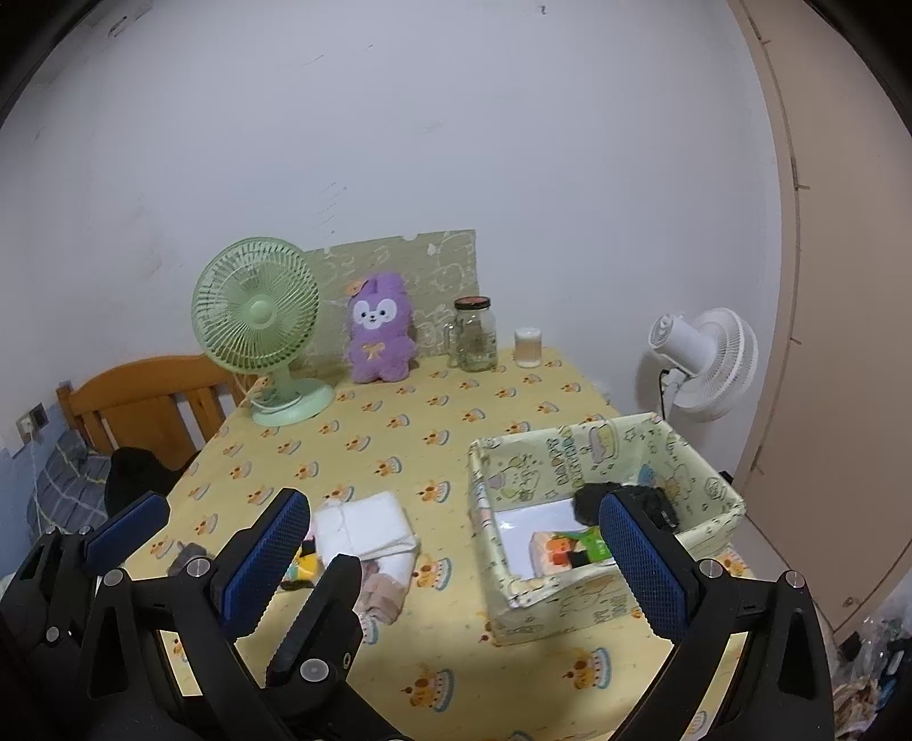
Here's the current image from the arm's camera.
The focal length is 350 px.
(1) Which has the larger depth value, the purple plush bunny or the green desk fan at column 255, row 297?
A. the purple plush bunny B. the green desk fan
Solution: A
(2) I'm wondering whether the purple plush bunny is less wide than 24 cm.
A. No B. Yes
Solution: B
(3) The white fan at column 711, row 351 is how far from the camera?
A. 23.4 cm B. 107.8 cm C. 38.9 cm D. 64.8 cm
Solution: D
